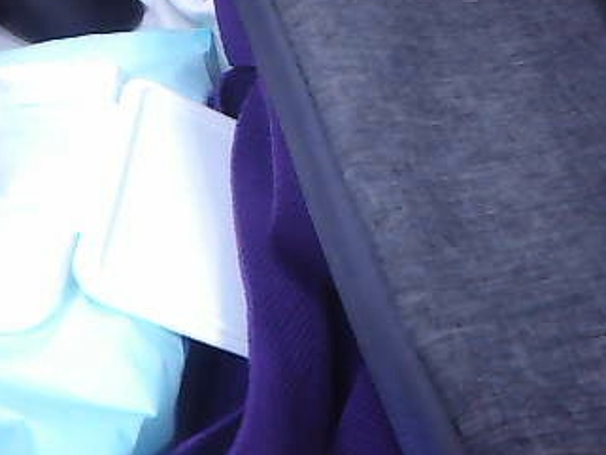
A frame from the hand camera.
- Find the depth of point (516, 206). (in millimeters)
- 200 mm from the camera.
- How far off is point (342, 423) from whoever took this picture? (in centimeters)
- The depth is 22.3 cm.
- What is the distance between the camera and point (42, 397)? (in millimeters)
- Approximately 185 mm.
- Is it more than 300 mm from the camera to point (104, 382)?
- no
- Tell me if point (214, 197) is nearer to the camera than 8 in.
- no
